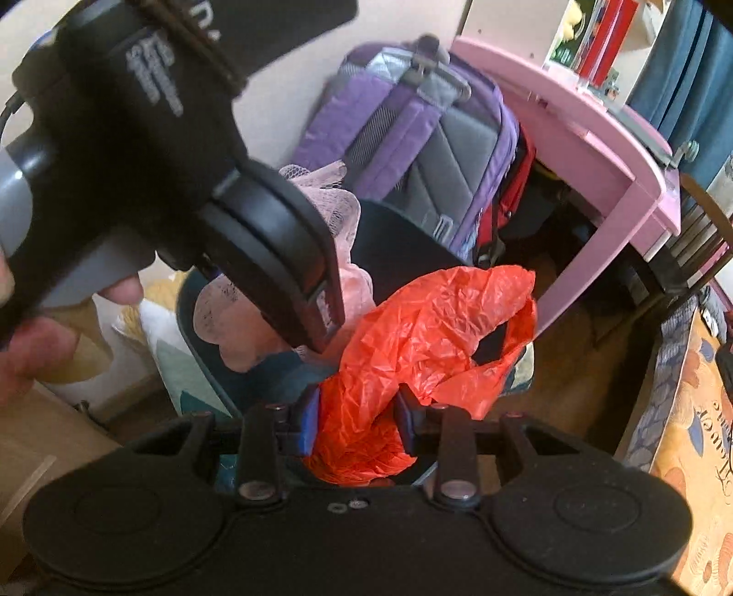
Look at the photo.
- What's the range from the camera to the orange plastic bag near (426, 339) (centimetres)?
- Approx. 15.1 centimetres.
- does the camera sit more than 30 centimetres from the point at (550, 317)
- Yes.
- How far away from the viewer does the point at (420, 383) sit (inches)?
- Approx. 5.9 inches.
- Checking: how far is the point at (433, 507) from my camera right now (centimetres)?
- Approx. 5.3 centimetres.
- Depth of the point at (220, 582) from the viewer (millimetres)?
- Approx. 33 millimetres.
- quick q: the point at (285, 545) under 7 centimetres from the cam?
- Yes.
